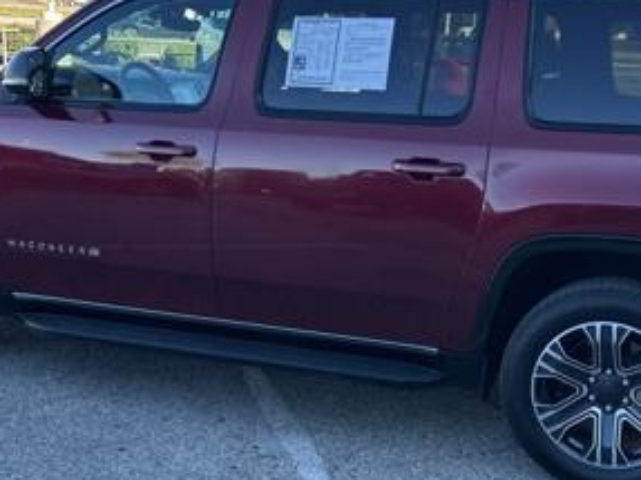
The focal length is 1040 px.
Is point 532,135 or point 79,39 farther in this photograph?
point 79,39

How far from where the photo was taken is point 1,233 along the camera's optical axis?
15.4 ft

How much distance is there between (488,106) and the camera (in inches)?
150

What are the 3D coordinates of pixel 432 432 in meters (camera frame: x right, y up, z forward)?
(0.48, -0.83, 4.43)

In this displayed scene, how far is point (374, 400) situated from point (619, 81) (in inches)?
74.2

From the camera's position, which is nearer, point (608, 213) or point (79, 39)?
point (608, 213)

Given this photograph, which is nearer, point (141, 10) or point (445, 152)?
point (445, 152)

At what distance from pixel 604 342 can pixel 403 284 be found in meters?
0.78

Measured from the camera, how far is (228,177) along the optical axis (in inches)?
165

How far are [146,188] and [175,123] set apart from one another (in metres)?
0.29

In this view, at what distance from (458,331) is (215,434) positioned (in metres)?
1.14

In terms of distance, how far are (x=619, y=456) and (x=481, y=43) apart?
163 centimetres

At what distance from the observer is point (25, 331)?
560cm

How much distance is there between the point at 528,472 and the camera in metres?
4.03

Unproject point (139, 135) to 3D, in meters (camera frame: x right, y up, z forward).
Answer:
(-0.74, 0.43, 4.36)

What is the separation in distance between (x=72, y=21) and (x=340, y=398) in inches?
80.6

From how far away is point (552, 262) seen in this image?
12.6ft

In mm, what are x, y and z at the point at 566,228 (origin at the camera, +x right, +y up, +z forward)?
(877, 40, 3656)

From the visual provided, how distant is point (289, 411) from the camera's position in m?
4.59

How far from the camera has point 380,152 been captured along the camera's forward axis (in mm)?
3907

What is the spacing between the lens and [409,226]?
388cm
